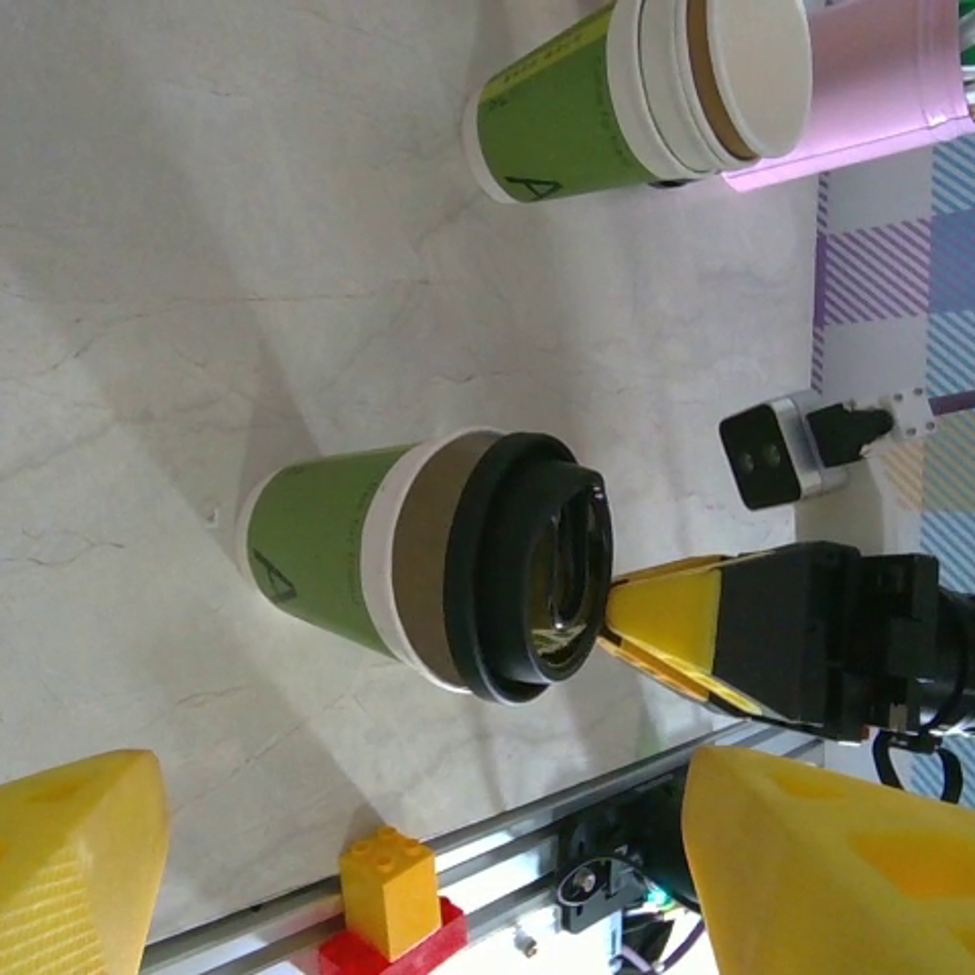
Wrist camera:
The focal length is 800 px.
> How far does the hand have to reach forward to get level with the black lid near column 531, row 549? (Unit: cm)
12.7 centimetres
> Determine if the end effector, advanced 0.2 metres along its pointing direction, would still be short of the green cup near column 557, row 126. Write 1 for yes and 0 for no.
1
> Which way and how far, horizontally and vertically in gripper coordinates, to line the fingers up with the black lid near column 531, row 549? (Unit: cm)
3.2 centimetres right, 4.1 centimetres down
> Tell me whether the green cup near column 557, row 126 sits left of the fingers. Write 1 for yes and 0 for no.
0
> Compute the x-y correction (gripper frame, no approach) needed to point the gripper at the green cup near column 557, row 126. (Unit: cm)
6.3 centimetres right, 6.3 centimetres up
